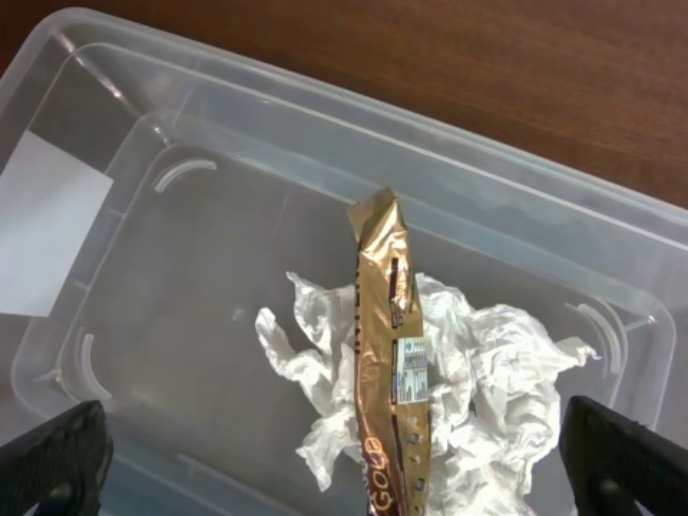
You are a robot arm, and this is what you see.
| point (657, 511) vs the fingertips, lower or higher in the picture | Lower. |
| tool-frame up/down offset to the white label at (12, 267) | Down 26 mm. |
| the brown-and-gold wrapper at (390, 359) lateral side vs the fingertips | Right. |
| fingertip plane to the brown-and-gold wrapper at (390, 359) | 98 mm. |
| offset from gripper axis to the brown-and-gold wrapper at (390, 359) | Right 24 mm / down 60 mm. |
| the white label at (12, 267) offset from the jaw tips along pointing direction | 121 mm. |
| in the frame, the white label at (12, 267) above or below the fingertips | Above. |
